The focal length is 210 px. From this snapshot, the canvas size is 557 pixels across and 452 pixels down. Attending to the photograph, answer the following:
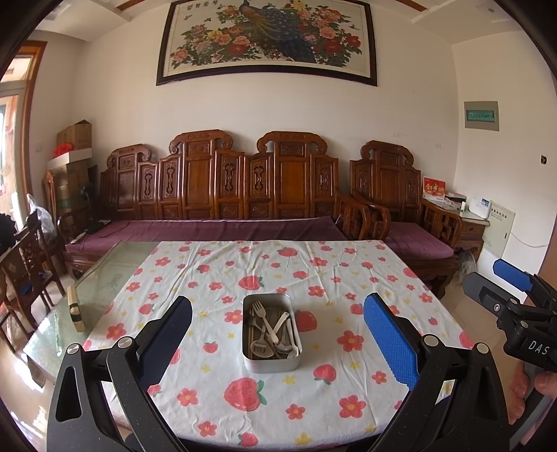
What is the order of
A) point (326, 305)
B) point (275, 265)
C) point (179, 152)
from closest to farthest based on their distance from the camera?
1. point (326, 305)
2. point (275, 265)
3. point (179, 152)

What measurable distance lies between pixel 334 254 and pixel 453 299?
126.6 centimetres

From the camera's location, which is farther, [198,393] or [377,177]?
[377,177]

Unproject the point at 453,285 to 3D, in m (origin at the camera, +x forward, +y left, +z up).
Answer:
(1.332, -1.495, -0.421)

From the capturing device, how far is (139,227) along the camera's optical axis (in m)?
1.36

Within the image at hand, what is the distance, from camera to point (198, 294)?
0.61 meters

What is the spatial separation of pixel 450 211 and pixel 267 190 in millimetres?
1456

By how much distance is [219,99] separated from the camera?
1.34 metres

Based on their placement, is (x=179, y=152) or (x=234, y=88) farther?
(x=179, y=152)

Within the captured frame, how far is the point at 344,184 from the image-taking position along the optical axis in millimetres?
1611

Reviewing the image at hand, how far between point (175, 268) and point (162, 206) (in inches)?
40.08

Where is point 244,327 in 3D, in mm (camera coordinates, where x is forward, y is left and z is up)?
(467, 79, -212)

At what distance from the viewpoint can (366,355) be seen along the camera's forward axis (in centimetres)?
41.2

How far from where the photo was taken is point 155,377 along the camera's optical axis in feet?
0.21

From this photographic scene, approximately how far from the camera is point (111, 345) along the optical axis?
0.37 metres

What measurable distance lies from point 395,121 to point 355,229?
1107 mm

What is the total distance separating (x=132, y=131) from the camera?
1365mm

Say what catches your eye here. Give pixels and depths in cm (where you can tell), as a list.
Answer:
- strawberry-print cloth [313,282]: 68.7 cm
- carved wooden sofa [243,194]: 152.5 cm
- small wooden block [74,307]
- metal tin [270,363]: 36.4 cm
